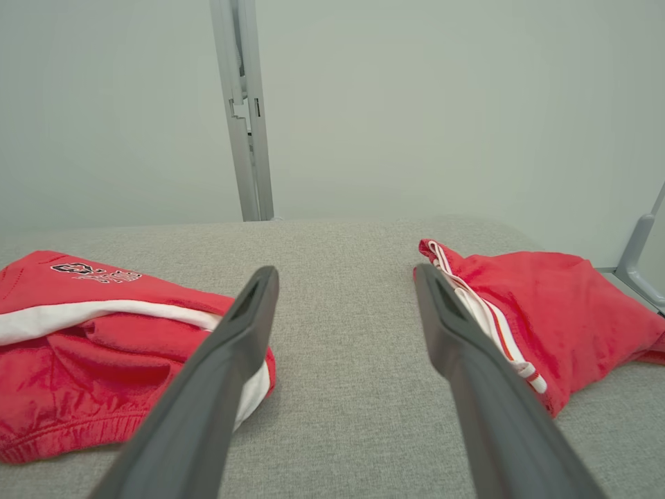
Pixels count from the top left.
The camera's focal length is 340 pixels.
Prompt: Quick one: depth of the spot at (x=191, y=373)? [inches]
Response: Around 2.7 in.

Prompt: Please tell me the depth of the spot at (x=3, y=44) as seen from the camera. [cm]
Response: The camera is 60.3 cm from the spot at (x=3, y=44).

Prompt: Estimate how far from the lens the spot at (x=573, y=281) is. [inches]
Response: About 11.9 in.

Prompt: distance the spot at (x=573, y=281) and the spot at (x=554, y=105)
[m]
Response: Straight line: 0.576 m.

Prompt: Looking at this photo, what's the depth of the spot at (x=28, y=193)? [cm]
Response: 74.5 cm from the camera.

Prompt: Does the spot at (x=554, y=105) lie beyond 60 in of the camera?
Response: no

